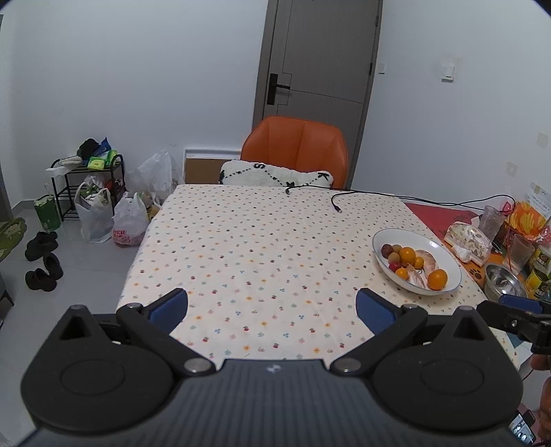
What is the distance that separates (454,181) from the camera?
1.015m

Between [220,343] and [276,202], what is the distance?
434 mm

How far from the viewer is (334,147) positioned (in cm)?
106.0

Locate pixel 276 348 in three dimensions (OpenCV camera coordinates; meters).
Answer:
(0.004, 0.150, 0.300)

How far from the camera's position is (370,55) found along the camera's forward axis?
1566 millimetres

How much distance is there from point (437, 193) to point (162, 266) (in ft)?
4.325

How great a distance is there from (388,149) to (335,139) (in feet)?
2.449

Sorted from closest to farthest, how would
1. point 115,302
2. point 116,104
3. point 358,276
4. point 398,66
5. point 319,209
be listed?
1. point 358,276
2. point 319,209
3. point 115,302
4. point 398,66
5. point 116,104

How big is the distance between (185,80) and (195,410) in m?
1.932

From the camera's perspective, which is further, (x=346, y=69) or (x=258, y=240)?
(x=346, y=69)

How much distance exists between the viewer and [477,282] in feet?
1.486

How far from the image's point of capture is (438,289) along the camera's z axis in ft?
1.304

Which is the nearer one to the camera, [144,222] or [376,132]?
[144,222]

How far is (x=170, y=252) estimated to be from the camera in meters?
0.433

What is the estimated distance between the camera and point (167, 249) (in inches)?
17.26

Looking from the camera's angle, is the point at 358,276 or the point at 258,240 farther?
the point at 258,240

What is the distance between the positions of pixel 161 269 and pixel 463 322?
411 millimetres

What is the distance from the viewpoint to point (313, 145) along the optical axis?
110.5cm

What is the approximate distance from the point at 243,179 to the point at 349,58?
1409 millimetres

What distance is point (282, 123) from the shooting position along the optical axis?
111.7 cm

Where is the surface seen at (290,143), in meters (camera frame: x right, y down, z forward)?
(0.078, -0.393, 1.129)

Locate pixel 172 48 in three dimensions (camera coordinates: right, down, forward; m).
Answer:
(-0.709, -1.272, 1.363)

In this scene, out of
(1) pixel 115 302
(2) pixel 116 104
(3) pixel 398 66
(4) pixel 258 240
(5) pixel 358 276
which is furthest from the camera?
(2) pixel 116 104
